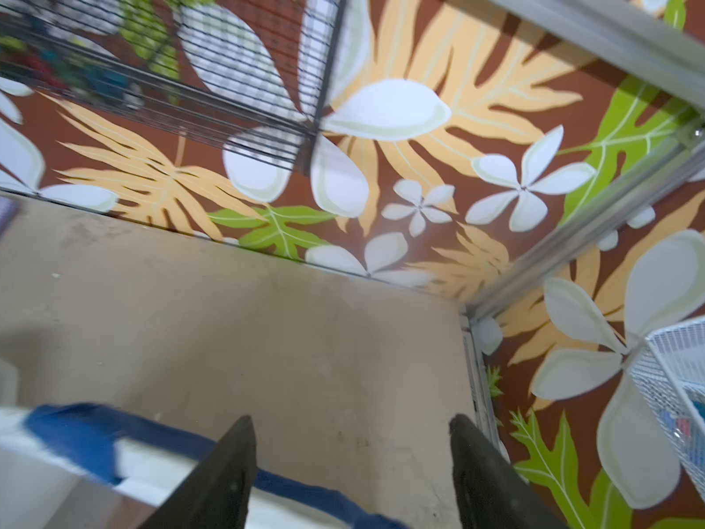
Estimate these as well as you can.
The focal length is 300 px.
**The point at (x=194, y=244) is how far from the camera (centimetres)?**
44.0 cm

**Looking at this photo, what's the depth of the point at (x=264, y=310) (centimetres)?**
42.2 cm

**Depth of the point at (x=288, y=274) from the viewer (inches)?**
18.3 in

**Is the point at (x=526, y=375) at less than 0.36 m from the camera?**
No

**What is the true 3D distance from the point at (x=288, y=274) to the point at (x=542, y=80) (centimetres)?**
37.8 cm

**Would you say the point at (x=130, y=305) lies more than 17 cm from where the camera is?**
Yes

